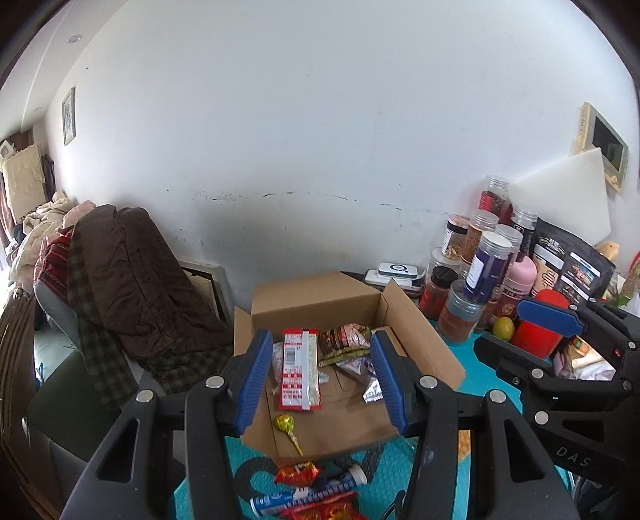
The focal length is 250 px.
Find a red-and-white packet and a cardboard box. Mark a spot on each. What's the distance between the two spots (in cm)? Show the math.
Red-and-white packet: at (299, 368), depth ≈ 34.1 cm
Cardboard box: at (423, 341), depth ≈ 32.2 cm
Difference in the image plane ≈ 18.5 cm
Depth difference = 34.1 − 32.2 = 1.9 cm
Total distance = √(difference in the image plane² + depth difference²) = √(18.5² + 1.9²) = 18.6 cm
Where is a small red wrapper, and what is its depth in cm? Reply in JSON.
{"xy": [297, 472], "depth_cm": 21.6}
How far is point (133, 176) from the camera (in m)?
0.758
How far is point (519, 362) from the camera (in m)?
0.088
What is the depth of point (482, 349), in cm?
11.5
